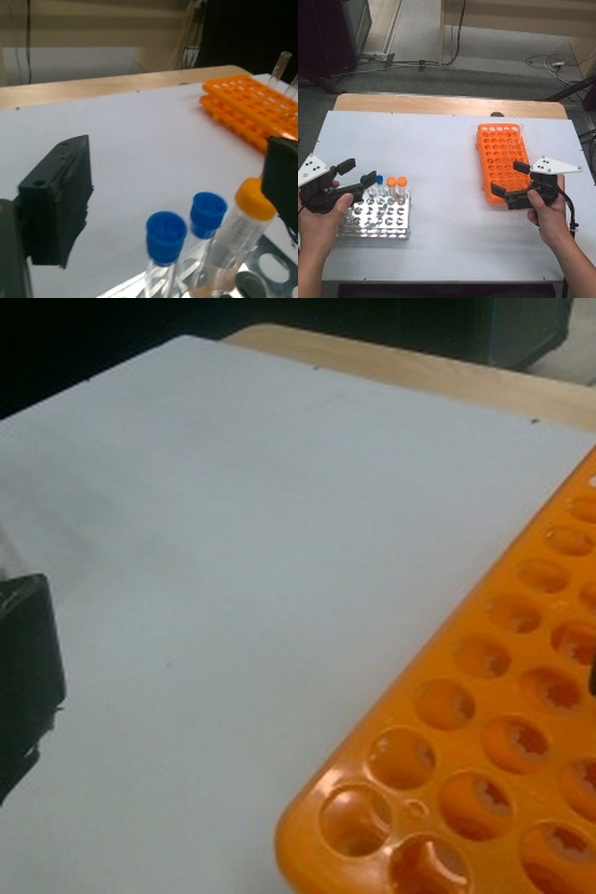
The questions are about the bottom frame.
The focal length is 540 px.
**Can you tell how far point (x=451, y=453) is from the camera?**
13.8 inches.

**Range to point (x=197, y=761)?**
8.6 inches.

**distance from point (x=23, y=475) to point (x=197, y=761)?**
11.9 inches.

